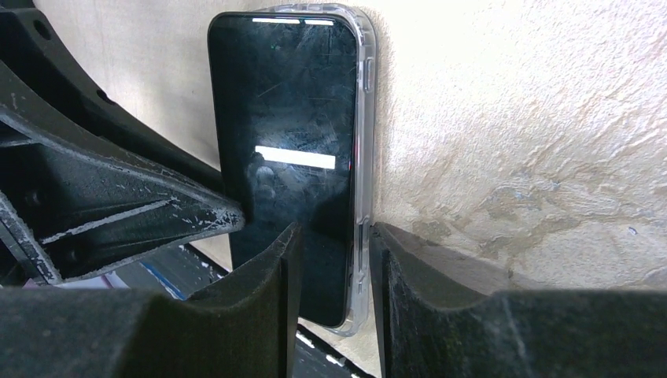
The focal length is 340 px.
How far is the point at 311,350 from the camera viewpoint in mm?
214

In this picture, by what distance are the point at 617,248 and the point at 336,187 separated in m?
0.095

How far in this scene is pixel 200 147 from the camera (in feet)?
0.714

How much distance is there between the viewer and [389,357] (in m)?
0.088

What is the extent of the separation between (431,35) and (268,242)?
0.117 meters

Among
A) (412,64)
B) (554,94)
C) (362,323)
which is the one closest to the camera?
(554,94)

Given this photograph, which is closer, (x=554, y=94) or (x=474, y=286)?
(x=554, y=94)

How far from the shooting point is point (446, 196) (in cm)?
12.6

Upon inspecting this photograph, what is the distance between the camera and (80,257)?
147 millimetres

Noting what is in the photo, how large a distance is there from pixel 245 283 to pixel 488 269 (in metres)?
0.089

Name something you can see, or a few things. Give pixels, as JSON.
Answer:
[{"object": "clear case", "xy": [363, 118]}]

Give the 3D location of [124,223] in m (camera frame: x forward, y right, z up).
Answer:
(0.150, -0.095, -0.013)

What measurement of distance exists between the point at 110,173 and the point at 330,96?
3.68 inches

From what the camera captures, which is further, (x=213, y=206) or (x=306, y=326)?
(x=306, y=326)

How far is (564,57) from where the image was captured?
0.299 ft

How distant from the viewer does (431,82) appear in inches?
4.54

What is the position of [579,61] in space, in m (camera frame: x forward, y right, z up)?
(0.090, 0.064, 0.035)

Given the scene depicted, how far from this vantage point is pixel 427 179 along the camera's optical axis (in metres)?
0.128
